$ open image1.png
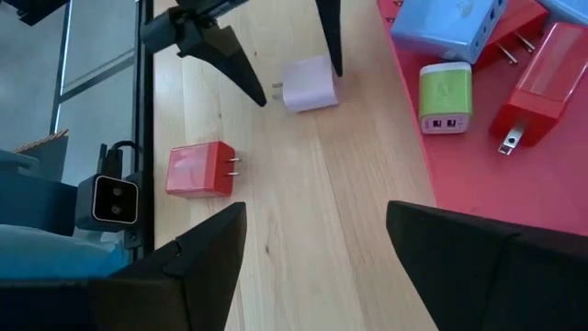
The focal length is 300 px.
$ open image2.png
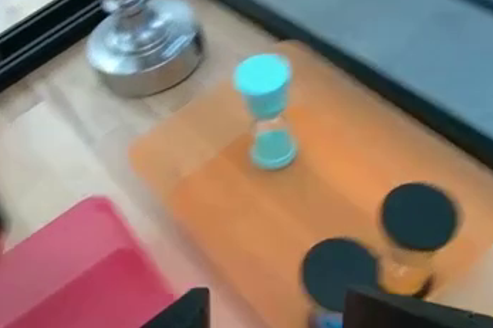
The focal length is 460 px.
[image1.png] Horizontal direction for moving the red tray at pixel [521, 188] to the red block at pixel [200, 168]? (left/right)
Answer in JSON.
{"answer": "left"}
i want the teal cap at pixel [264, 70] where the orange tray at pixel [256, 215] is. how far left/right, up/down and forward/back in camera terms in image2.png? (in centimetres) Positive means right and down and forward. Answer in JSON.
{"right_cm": -0.5, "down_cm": 11.3, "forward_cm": 5.2}
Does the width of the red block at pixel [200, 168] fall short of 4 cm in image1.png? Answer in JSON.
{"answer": false}
